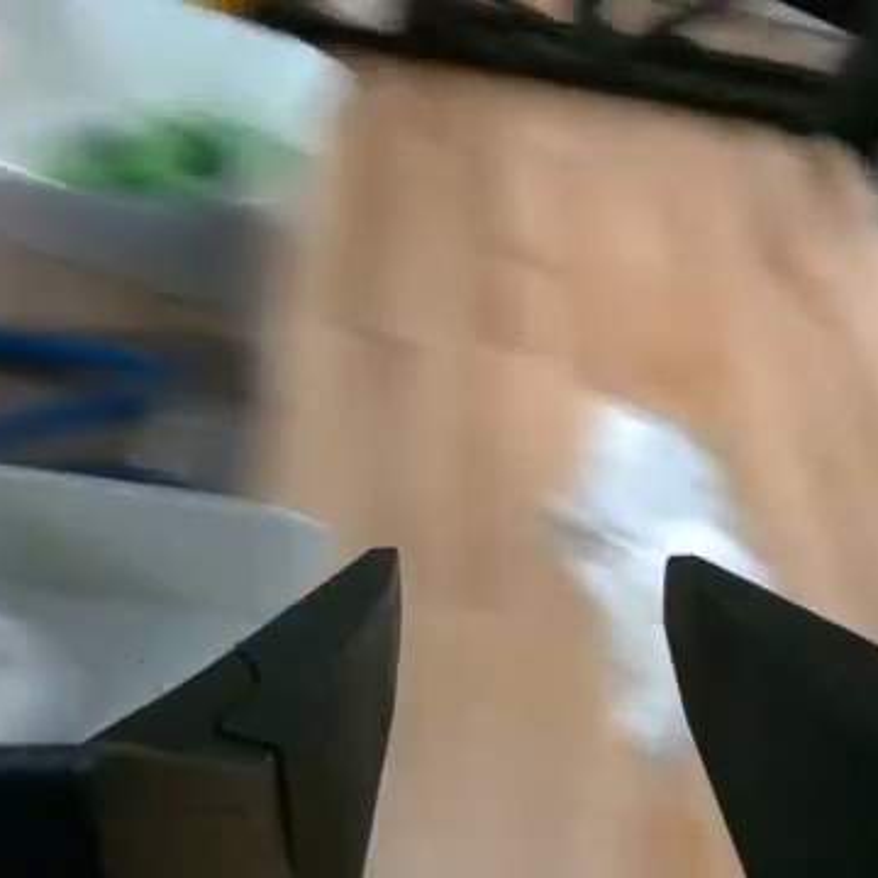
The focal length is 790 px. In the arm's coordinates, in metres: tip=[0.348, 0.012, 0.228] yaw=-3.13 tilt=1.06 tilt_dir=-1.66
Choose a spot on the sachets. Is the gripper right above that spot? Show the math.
Sachets: at (652, 537)
Going straight down, the gripper lands: below the picture
Error right in the picture ≈ 0.117 m
Error up in the picture ≈ 0.153 m
Picture right, in the arm's axes = (cos(yaw), sin(yaw)) = (cos(-3.13), sin(-3.13)) = (-1.000, -0.012)
Picture up, in the arm's axes = (-sin(yaw), cos(yaw)) = (0.012, -1.000)
Move = error right * picture right + error up * picture up = 0.117 * (-1.000, -0.012) + 0.153 * (0.012, -1.000) = (-0.115, -0.154) m
New position = tip + move = (0.348, 0.012) + (-0.115, -0.154) = (0.233, -0.142) m
Length of the move = sqrt((-0.115)^2 + (-0.154)^2) = 0.192 m
Lined up (within 0.02 m)? 0.192 >= 0.02, so no
